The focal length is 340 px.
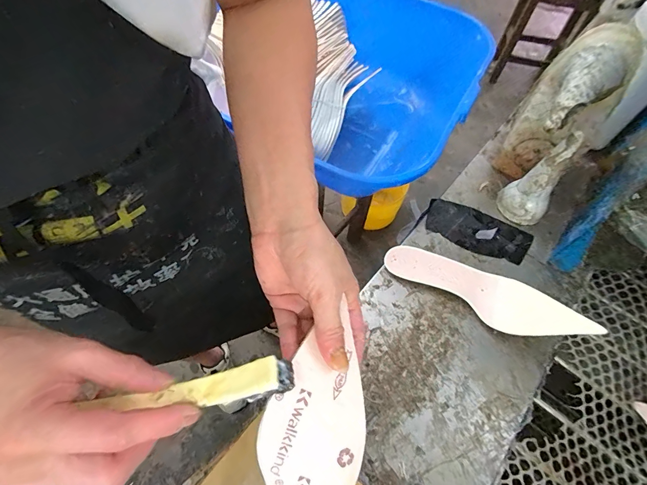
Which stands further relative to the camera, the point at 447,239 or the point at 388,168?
the point at 388,168

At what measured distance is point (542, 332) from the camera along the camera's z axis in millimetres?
410

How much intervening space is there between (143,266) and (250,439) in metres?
0.211

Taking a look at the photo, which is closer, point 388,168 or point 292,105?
point 292,105

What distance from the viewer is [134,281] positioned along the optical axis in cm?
40.1

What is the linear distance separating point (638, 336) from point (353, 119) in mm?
640

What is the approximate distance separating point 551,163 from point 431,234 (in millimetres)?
179

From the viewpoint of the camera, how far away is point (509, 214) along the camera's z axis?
1.757 ft

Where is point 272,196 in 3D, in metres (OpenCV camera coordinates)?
(-0.036, -0.033, 0.244)

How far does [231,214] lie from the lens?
0.456 metres

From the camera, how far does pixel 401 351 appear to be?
0.434m

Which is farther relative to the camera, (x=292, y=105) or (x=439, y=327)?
(x=439, y=327)

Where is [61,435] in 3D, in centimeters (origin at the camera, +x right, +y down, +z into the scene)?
(-13.1, 9.7, 17.3)

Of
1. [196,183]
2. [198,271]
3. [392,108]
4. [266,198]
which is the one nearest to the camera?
[266,198]

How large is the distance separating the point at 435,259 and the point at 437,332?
4.07 inches

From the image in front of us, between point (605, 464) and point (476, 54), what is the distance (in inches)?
28.44

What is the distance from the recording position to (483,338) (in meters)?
0.446

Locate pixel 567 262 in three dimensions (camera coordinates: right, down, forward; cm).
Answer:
(33.7, 2.7, 47.6)

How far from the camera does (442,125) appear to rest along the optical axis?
754 millimetres

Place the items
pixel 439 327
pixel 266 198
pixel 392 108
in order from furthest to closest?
1. pixel 392 108
2. pixel 439 327
3. pixel 266 198

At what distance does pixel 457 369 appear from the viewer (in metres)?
0.423

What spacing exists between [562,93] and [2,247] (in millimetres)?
607

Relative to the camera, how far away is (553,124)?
1.352 feet
